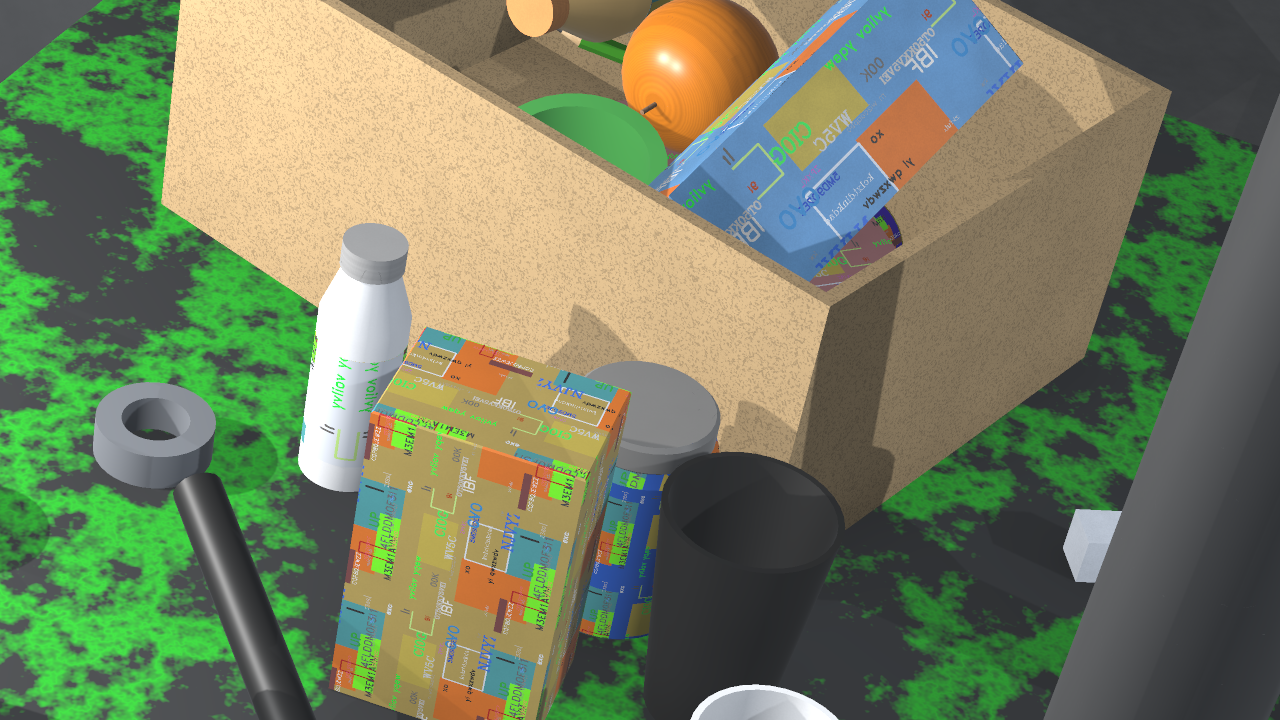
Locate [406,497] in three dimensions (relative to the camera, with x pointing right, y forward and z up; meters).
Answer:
(-0.096, 1.221, -0.057)

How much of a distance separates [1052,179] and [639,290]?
0.22 m

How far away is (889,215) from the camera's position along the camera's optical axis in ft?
5.18

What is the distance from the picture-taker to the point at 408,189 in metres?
1.44

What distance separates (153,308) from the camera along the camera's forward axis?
1489 mm

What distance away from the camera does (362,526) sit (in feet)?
4.05

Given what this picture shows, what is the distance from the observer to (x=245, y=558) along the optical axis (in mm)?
1253

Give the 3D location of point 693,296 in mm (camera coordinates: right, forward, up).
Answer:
(24, 1342, 29)

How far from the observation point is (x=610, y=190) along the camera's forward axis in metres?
1.35

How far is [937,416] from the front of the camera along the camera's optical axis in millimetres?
1466

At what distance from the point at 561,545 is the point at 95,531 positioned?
0.26 metres

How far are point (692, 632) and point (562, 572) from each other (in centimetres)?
7.6

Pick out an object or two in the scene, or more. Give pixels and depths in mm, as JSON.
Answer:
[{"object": "box", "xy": [475, 533], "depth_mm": 1221}, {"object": "cup", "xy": [726, 601], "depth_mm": 1245}]

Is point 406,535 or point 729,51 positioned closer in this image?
point 406,535

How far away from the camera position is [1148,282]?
5.477 feet

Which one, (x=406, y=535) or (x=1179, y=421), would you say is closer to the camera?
(x=1179, y=421)

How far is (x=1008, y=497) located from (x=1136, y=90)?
217 millimetres

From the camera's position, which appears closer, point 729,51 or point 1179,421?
point 1179,421
